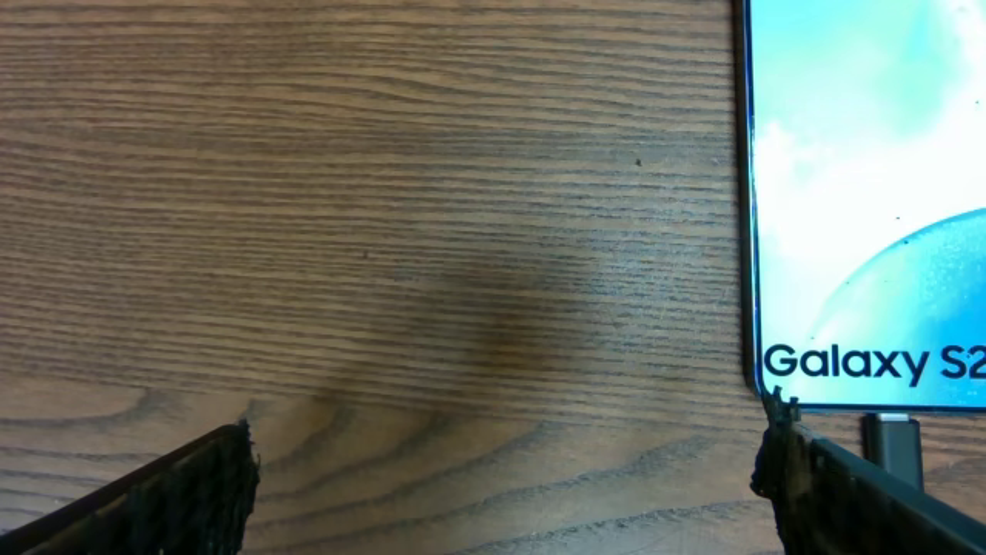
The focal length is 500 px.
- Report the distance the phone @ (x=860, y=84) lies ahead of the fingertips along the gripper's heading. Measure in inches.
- That'd be 3.3 inches.
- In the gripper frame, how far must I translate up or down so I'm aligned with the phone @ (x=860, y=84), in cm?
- It's 6.0 centimeters up.
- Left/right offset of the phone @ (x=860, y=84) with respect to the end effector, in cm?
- My estimate is 10.7 centimeters to the right.
